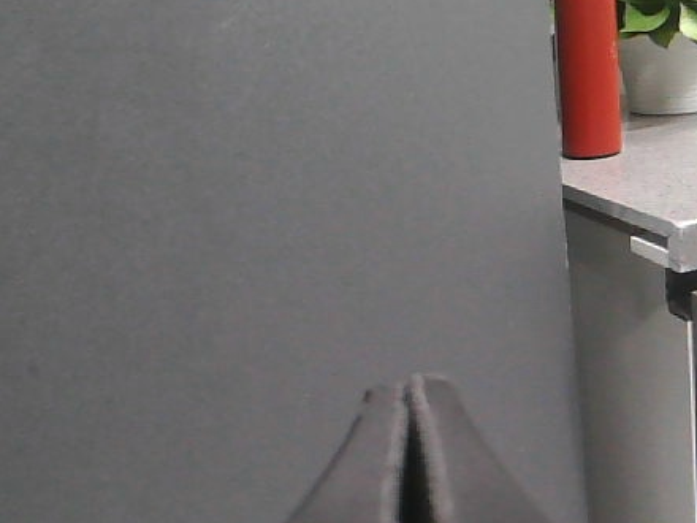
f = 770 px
range to the red bottle at <586, 46> (mm) = 893
range to the spot at <515, 59> (mm) = 571
range to the spot at <40, 330> (mm) = 485
range to the spot at <555, 317> (mm) = 642
